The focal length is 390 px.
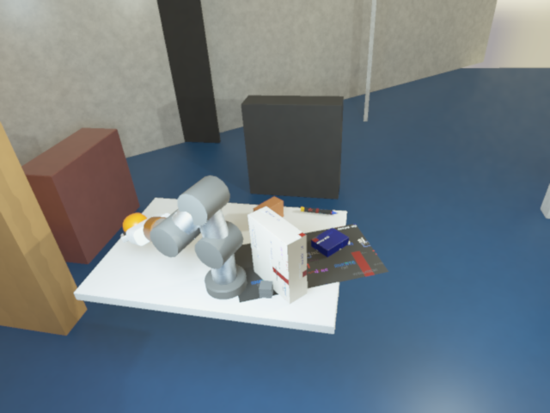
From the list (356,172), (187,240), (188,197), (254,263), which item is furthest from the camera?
(356,172)

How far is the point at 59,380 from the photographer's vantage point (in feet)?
5.141

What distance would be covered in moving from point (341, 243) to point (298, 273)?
251 mm

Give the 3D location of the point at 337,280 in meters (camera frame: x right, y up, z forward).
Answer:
(0.173, -0.207, 1.089)

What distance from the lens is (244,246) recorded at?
123.9cm

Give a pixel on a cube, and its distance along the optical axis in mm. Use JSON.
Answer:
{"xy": [265, 289], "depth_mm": 1031}

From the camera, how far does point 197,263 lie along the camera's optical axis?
118.3 cm

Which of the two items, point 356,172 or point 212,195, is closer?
point 212,195

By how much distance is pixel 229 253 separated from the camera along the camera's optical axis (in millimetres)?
987

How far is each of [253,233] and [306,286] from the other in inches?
7.87

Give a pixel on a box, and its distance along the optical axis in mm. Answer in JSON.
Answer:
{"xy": [329, 242], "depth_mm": 1187}

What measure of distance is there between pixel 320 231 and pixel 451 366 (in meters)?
0.798

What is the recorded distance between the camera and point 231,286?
104.6 centimetres

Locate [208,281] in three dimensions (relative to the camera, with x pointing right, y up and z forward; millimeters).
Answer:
(-181, -204, 1065)

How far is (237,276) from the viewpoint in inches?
42.34

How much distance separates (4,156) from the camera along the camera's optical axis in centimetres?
138.3

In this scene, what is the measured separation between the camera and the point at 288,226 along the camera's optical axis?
0.976 meters

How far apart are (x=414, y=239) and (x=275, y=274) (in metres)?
1.384

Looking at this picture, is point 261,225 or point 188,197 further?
point 261,225
